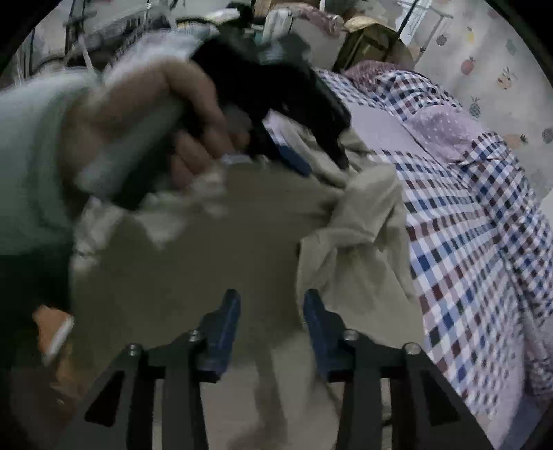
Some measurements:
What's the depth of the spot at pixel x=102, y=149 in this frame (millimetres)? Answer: 64
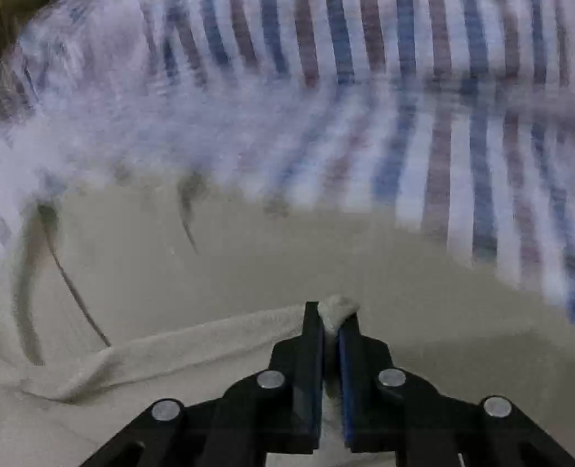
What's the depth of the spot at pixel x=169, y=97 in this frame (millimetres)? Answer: 470
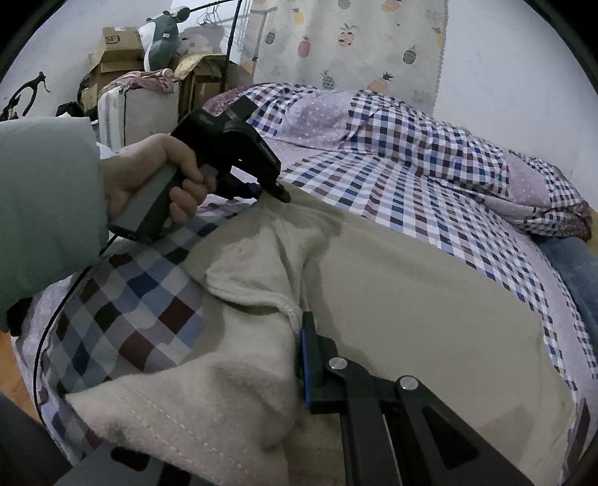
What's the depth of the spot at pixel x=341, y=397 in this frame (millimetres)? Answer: 70
